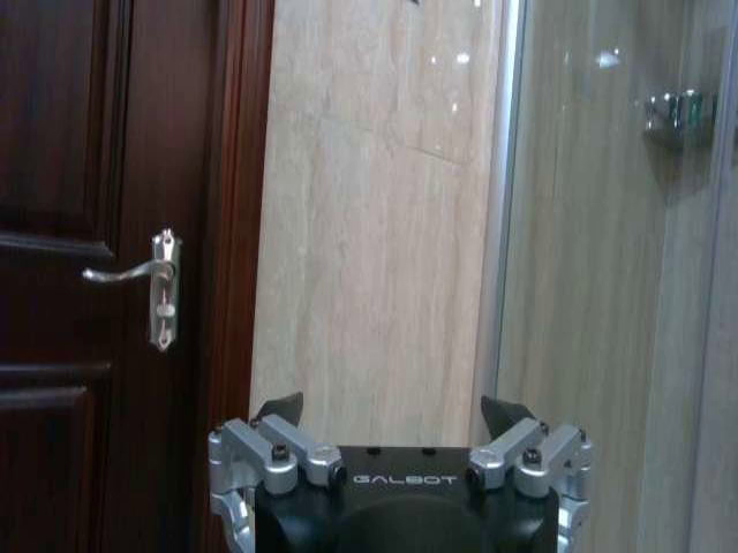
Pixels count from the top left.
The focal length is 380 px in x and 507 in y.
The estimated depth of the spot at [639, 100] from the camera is 62cm.
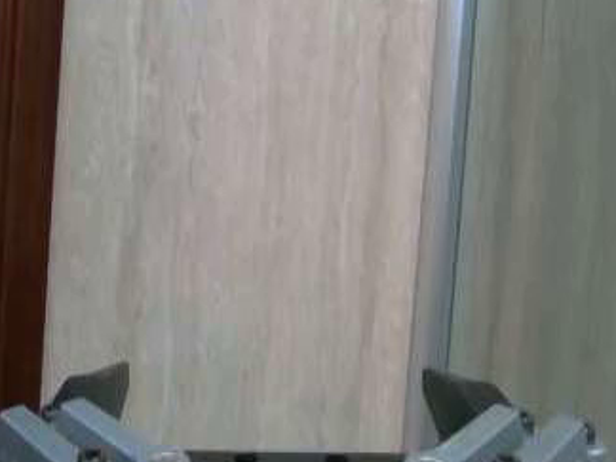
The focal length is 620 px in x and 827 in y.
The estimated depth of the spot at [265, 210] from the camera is 71cm.
